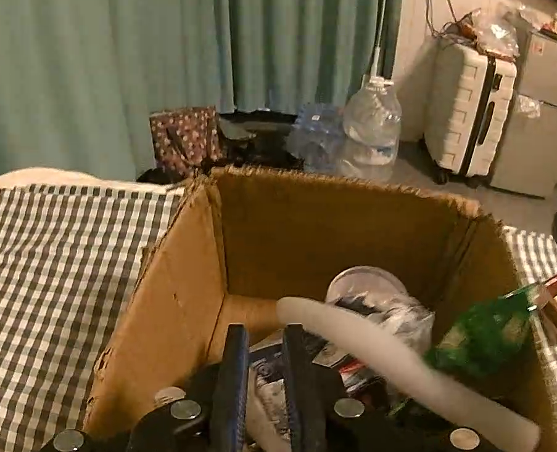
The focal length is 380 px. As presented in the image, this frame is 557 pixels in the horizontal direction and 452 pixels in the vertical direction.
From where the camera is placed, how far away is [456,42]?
4.577 feet

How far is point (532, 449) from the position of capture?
5.20 inches

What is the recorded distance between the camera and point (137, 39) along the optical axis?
3.622 ft

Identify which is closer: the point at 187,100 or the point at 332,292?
the point at 332,292

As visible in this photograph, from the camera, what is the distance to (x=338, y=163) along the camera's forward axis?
157.1 cm

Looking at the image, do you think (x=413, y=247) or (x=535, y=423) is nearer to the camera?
(x=535, y=423)

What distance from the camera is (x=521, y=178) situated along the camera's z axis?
1563mm

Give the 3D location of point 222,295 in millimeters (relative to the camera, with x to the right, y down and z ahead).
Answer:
(-51, 64, 343)

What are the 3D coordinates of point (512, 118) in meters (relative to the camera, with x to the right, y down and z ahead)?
(1.031, -0.479, 1.394)

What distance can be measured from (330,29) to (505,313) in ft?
6.15

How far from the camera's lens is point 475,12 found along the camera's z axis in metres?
1.38

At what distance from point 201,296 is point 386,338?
0.15m

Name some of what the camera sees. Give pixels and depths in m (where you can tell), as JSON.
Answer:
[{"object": "green crinkly packet", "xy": [486, 335], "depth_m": 0.166}, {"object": "clear plastic cup", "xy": [365, 287]}, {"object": "small fridge", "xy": [547, 108], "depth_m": 1.318}, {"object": "long white foam tube", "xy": [406, 373], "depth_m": 0.167}, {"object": "open cardboard box", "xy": [178, 292], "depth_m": 0.234}, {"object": "white suitcase", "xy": [467, 113], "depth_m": 1.427}]

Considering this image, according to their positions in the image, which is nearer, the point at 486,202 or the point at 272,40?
the point at 486,202

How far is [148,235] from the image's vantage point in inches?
16.20

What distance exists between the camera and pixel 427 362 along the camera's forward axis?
17.2 centimetres

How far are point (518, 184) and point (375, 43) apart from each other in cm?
99.2
